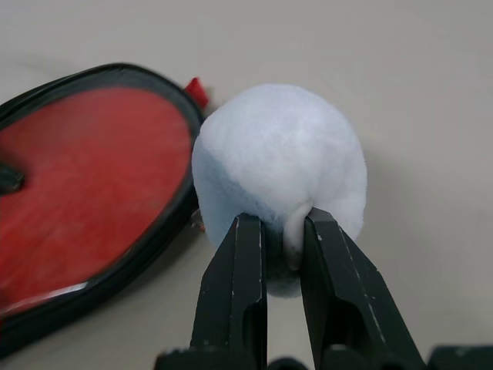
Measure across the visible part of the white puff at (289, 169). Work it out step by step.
Physical size ≈ 6.0 cm
Edges: (196, 191), (363, 153)
Apparent size = √((363 − 196)² + (191 − 153)²) = 171 px
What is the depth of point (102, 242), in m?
0.173
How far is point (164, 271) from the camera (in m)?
0.173
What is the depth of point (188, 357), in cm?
5.2
